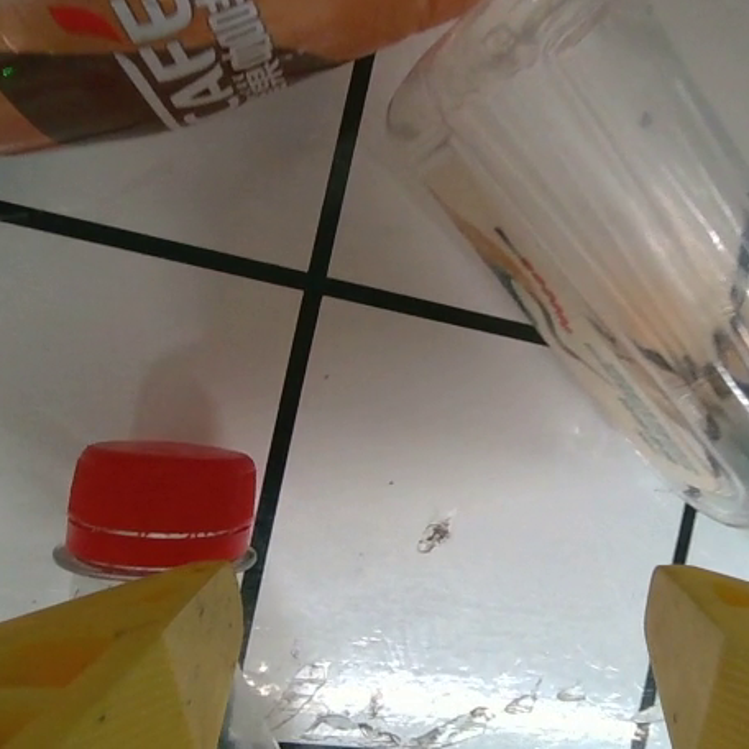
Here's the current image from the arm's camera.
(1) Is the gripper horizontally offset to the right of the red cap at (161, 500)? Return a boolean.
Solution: true
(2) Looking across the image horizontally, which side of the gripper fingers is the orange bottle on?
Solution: left
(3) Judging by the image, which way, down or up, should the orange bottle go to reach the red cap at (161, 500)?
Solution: down
